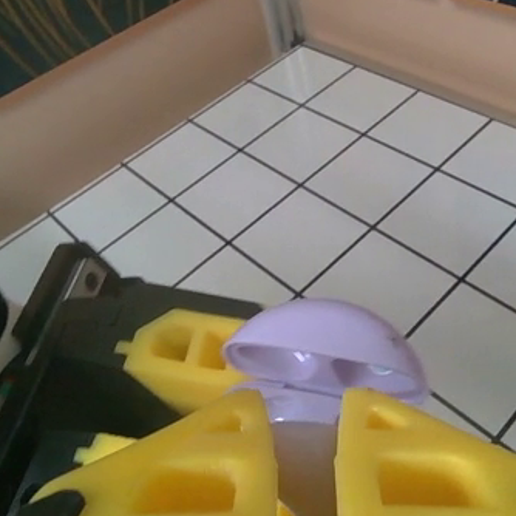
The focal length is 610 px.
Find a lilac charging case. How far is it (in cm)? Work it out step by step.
Location: (305, 351)
Edge pixels: (250, 375), (405, 341)
Apparent span = √((405 − 250)² + (375 − 341)²) = 159 px
Actual span ≈ 3.7 cm
Distance from the camera = focal length × actual span ÷ apparent span = 610 × 3.7 ÷ 159 = 14.2 cm
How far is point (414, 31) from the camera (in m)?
0.729
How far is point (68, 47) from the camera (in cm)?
69.1
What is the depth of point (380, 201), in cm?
60.5
